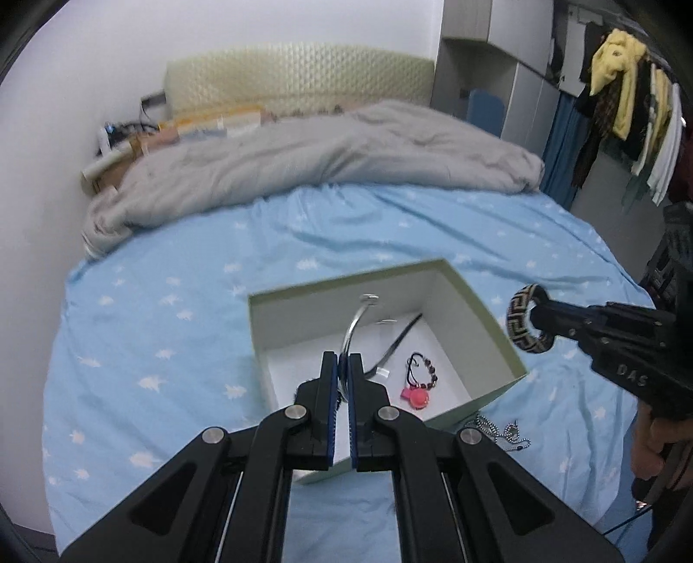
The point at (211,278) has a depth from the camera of 16.4 in.
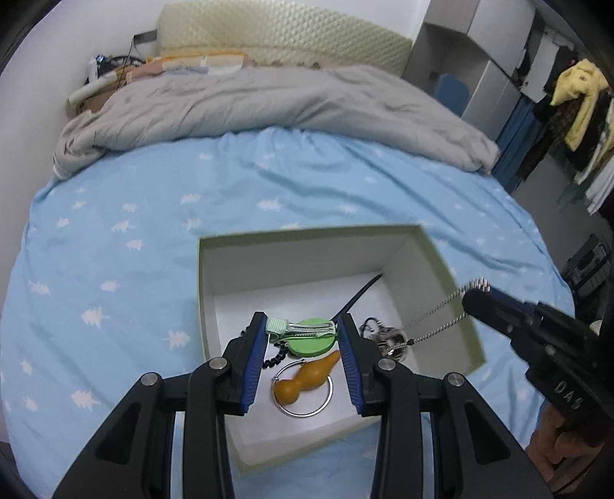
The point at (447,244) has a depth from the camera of 16.3 in.
